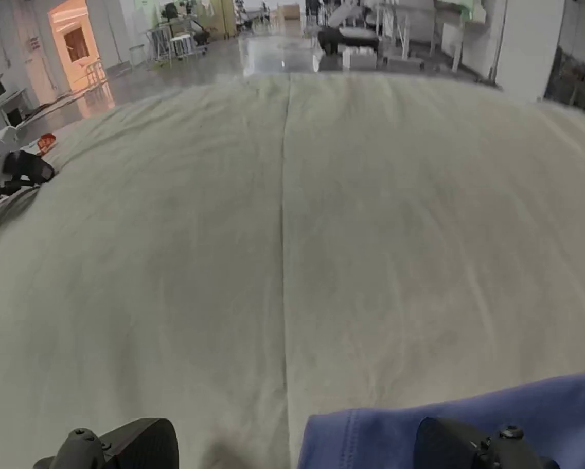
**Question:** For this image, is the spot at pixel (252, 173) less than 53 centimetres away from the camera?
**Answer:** yes

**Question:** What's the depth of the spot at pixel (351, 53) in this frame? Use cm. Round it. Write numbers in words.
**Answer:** two hundred fifty-two centimetres

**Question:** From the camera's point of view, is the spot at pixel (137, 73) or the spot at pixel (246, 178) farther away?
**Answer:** the spot at pixel (137, 73)

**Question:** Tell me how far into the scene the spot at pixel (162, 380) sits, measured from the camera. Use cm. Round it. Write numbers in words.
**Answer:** twelve centimetres

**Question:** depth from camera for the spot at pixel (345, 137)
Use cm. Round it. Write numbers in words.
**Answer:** twenty-nine centimetres

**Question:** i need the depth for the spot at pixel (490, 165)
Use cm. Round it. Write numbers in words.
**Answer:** twenty-five centimetres

